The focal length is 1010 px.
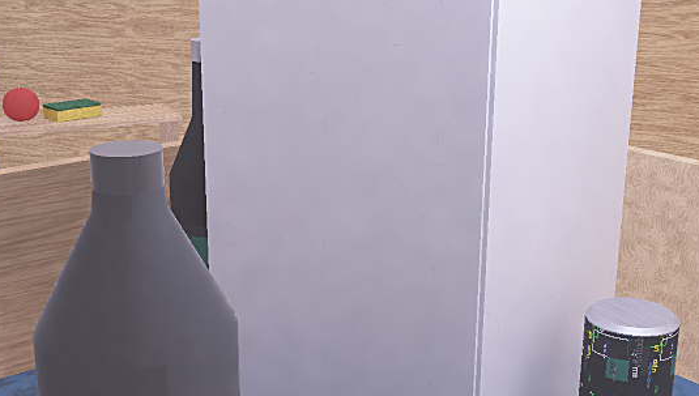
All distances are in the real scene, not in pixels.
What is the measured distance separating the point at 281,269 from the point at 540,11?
26.0 cm

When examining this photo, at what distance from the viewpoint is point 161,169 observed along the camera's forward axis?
0.412 meters

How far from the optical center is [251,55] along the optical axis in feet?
2.341

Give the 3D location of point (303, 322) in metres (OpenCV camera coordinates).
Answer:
(-0.034, 0.092, 0.745)

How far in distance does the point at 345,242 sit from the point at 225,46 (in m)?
0.166

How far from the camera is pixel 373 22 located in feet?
2.149

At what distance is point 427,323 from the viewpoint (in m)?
0.687

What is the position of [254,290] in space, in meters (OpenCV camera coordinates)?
(-0.073, 0.071, 0.765)

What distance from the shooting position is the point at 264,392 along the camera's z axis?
784mm

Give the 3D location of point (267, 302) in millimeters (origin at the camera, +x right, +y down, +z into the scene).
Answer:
(-62, 79, 760)

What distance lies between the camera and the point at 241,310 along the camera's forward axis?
777 millimetres

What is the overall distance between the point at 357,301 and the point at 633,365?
0.655 ft

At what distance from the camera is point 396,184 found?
0.674 metres

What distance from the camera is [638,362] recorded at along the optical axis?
0.716 metres

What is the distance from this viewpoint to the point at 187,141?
0.841m
